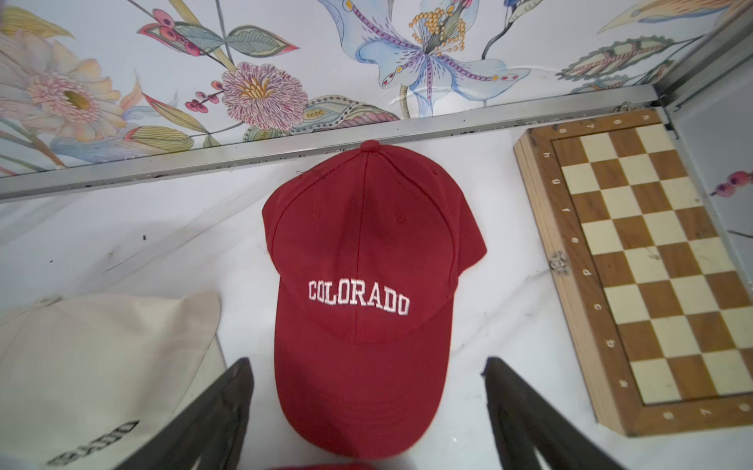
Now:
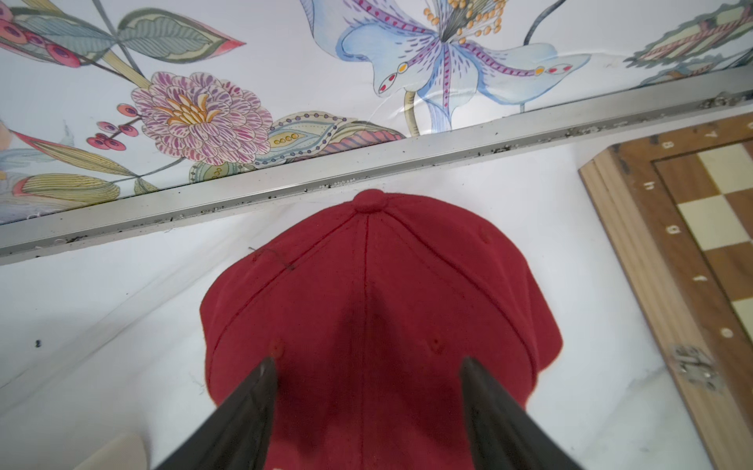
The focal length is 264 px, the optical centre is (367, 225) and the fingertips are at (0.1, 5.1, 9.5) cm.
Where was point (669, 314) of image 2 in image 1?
[550, 234]
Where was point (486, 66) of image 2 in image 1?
[457, 72]
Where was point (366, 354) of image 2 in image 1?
[362, 220]
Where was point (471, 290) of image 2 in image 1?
[420, 193]
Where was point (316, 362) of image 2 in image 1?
[335, 223]
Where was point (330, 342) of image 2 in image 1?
[344, 213]
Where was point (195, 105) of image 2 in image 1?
[260, 85]
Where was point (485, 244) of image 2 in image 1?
[434, 175]
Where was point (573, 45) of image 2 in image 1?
[517, 61]
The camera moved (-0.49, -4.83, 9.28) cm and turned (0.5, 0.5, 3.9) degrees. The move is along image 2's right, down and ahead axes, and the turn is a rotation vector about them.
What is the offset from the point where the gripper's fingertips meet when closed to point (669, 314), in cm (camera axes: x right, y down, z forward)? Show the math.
Same point in image 1: (550, 234)
Lens distortion: small
Without the rotation = (550, 234) rotated by (-0.5, -0.5, -3.9) degrees = (547, 224)
Disparity in x = 547 - 669 = -122 px
Pixels from centre = 547 - 367 = 180 px
Depth = (focal length · move right - pixels from centre · move ahead) / disparity = (264 · (-0.49) - 180 · 9.28) / (-122) = (-129.36 - 1670.4) / (-122) = -1799.76 / (-122) = 14.8 cm
Right of the camera ≈ 17.0 cm
Down from the camera ≈ 4.7 cm
From the fingertips = (right, down, depth) - fingertips = (17.0, 4.7, 14.8) - (0.1, 5.1, 9.5) = (16.9, -0.4, 5.3) cm
Would the fingertips close on that exact spot? no
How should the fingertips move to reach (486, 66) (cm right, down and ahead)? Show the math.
Same point in image 1: (457, 72)
Lens distortion: small
Without the rotation = (457, 72) rotated by (-0.5, -0.5, -3.9) degrees = (444, 70)
Disparity in x = 444 - 486 = -42 px
Pixels from centre = 444 - 367 = 77 px
Depth = (focal length · move right - pixels from centre · move ahead) / disparity = (264 · (-0.49) - 77 · 9.28) / (-42) = (-129.36 - 714.56) / (-42) = -843.92 / (-42) = 20.1 cm
Right of the camera ≈ 9.1 cm
Down from the camera ≈ -11.3 cm
From the fingertips = (right, down, depth) - fingertips = (9.1, -11.3, 20.1) - (0.1, 5.1, 9.5) = (9.0, -16.4, 10.6) cm
Would the fingertips close on that exact spot? no
